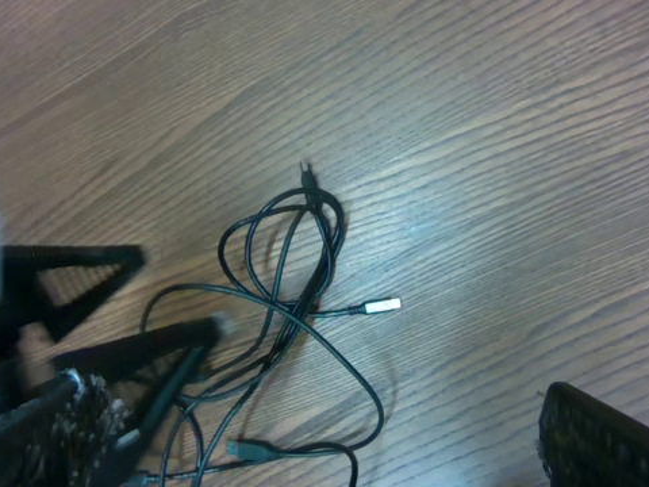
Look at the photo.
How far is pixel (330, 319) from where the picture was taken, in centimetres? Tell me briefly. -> Pixel (330, 319) sits 36.7 cm from the camera.
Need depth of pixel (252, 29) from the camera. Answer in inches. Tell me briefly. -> From the lens, pixel (252, 29) is about 15.8 in away.
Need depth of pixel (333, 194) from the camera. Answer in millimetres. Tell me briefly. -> The z-distance from the camera to pixel (333, 194) is 374 mm.
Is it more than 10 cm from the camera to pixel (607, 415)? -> no
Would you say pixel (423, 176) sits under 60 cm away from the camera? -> yes
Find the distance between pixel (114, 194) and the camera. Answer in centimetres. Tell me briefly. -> The range from the camera to pixel (114, 194) is 42.3 cm.
